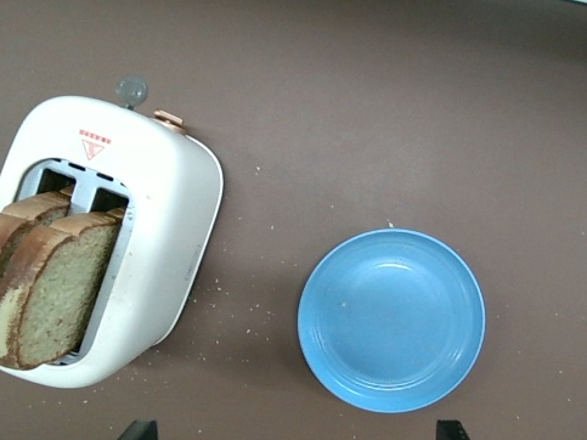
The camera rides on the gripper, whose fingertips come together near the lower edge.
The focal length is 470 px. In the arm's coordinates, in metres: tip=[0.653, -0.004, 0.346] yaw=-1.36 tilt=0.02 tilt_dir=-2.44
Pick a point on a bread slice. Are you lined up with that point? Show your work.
Bread slice: pixel (48, 292)
Spot straight below the gripper: (315, 277)
Offset right in the image ≈ -0.166 m
Offset up in the image ≈ 0.025 m (measured in the arm's xy plane; from this camera angle, the point appears below the landing spot)
Image right, in the arm's axes = (cos(yaw), sin(yaw)) = (cos(-1.36), sin(-1.36)) = (0.209, -0.978)
Image up, in the arm's axes = (-sin(yaw), cos(yaw)) = (0.978, 0.209)
Move = offset right * image right + offset up * image up = -0.166 * (0.209, -0.978) + 0.025 * (0.978, 0.209) = (-0.010, 0.168) m
New position = tip + move = (0.653, -0.004) + (-0.010, 0.168) = (0.643, 0.164) m
Distance to move = sqrt((-0.010)^2 + 0.168^2) = 0.168 m
Lined up (within 0.02 m)? 0.168 >= 0.02, so no
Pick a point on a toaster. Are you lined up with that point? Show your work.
Toaster: pixel (123, 158)
Spot straight below the gripper: (315, 277)
Offset right in the image ≈ -0.135 m
Offset up in the image ≈ 0.114 m
Image right, in the arm's axes = (cos(yaw), sin(yaw)) = (cos(-1.36), sin(-1.36)) = (0.209, -0.978)
Image up, in the arm's axes = (-sin(yaw), cos(yaw)) = (0.978, 0.209)
Move = offset right * image right + offset up * image up = -0.135 * (0.209, -0.978) + 0.114 * (0.978, 0.209) = (0.083, 0.156) m
New position = tip + move = (0.653, -0.004) + (0.083, 0.156) = (0.736, 0.152) m
Distance to move = sqrt(0.083^2 + 0.156^2) = 0.177 m
Lined up (within 0.02 m)? 0.177 >= 0.02, so no
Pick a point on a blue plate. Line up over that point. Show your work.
Blue plate: pixel (393, 319)
Spot straight below the gripper: (315, 277)
Offset right in the image ≈ 0.083 m
Offset up in the image ≈ -0.051 m
Image right, in the arm's axes = (cos(yaw), sin(yaw)) = (cos(-1.36), sin(-1.36)) = (0.209, -0.978)
Image up, in the arm's axes = (-sin(yaw), cos(yaw)) = (0.978, 0.209)
Move = offset right * image right + offset up * image up = 0.083 * (0.209, -0.978) + (-0.051) * (0.978, 0.209) = (-0.033, -0.092) m
New position = tip + move = (0.653, -0.004) + (-0.033, -0.092) = (0.620, -0.096) m
Distance to move = sqrt((-0.033)^2 + (-0.092)^2) = 0.098 m
Lined up before moving (within 0.02 m)? 0.098 >= 0.02, so no
